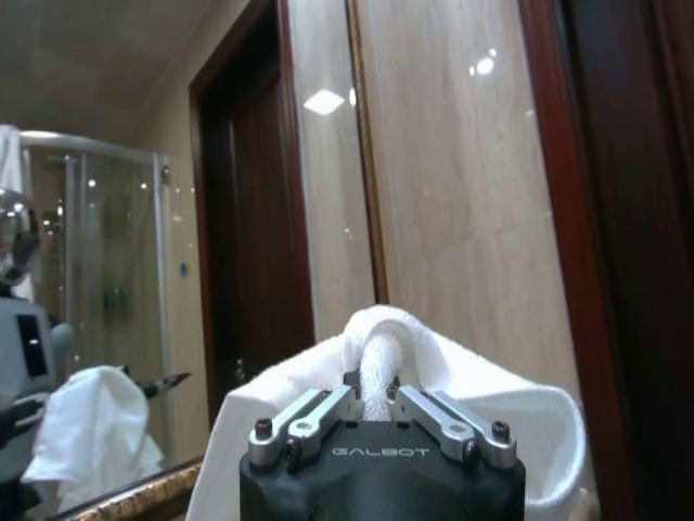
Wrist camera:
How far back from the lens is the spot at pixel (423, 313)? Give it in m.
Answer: 0.940 m
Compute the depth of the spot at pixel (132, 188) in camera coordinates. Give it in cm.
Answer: 220.2 cm
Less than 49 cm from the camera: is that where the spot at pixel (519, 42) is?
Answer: nope
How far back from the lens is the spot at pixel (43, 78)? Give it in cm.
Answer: 202.6 cm
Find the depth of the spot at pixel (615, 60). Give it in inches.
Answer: 29.7 in
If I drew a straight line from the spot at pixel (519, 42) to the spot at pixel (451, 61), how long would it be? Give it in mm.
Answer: 164 mm
